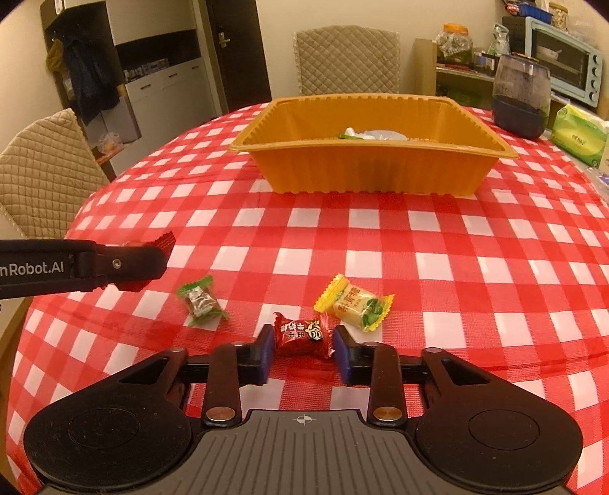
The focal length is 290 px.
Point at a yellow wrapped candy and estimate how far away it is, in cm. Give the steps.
Position in the image: (356, 306)
Edge pixels: (323, 291), (386, 316)
Apparent size = sqrt((386 - 323)^2 + (316 - 291)^2) = 68 px
Real size: about 4.4 cm
Distance = focal length * real size / apparent size = 290 * 4.4 / 68 = 18.8 cm
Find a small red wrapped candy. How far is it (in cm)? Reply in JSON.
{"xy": [302, 335], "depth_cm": 15.4}
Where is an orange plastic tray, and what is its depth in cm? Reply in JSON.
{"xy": [365, 167], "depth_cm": 24.8}
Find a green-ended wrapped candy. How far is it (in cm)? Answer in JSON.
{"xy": [201, 300], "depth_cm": 18.8}
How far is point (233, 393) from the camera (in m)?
0.065
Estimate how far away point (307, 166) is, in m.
0.254
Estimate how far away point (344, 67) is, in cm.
95.9
